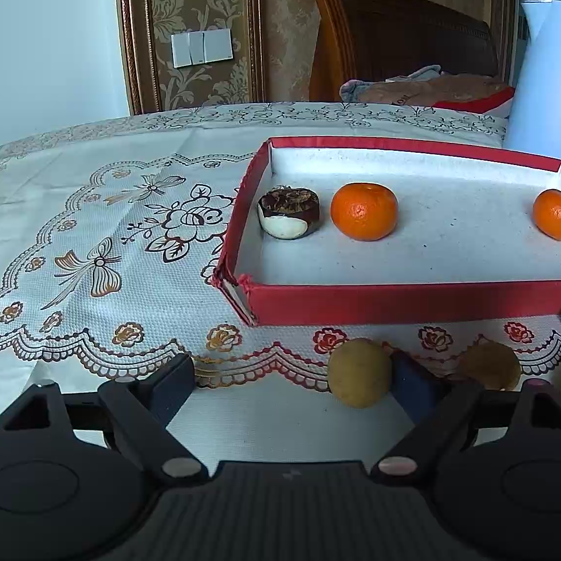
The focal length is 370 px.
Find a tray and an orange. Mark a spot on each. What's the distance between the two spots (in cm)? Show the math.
Tray: at (464, 253), depth ≈ 23.0 cm
Orange: at (363, 210), depth ≈ 22.3 cm
Difference across the image ≈ 7.7 cm
Depth difference = 23.0 - 22.3 = 0.7 cm
Distance = sqrt(difference across the image^2 + depth difference^2) = sqrt(7.7^2 + 0.7^2) = 7.7 cm
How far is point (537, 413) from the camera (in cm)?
7.8
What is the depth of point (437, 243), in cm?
23.9
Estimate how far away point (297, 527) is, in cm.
4.5
